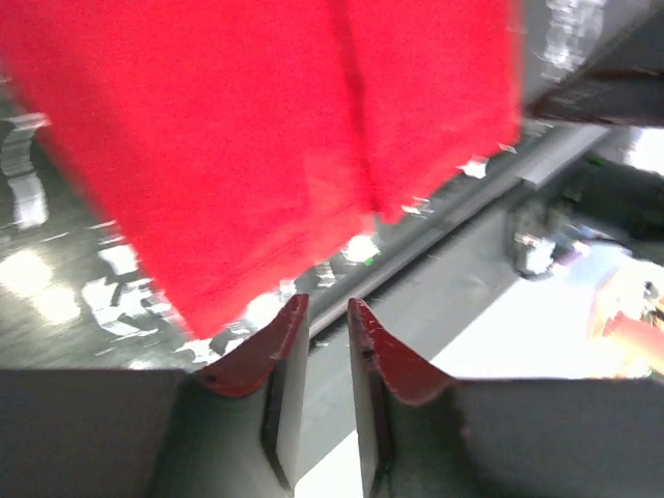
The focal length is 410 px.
[INFO] the spot at pixel (338, 174) z distance from camera: 213 mm.
[INFO] the spot at pixel (359, 276) z distance from camera: 272 mm.
[INFO] the spot at pixel (571, 250) z distance from camera: 429 mm.
[INFO] the spot at pixel (294, 306) z distance from camera: 128 mm.
[INFO] the spot at pixel (269, 107) z distance from camera: 178 mm.
[INFO] the spot at pixel (38, 217) z distance from camera: 150 mm.
